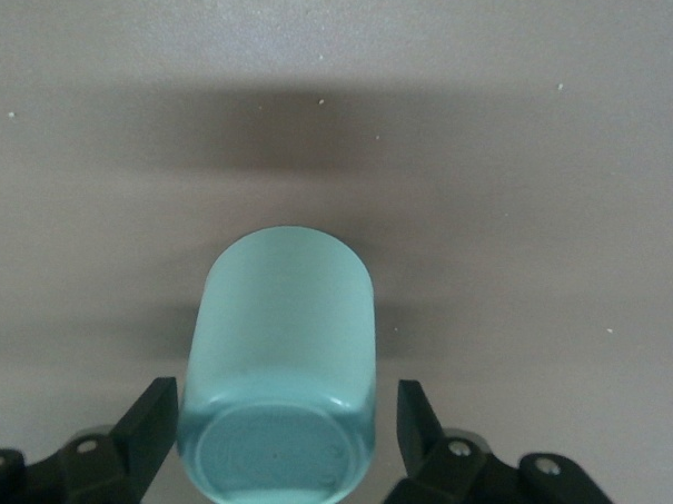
### How big is the sideways gap from the hand to the blue cup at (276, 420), and which way? In centimetres, please.
0.1 centimetres left.

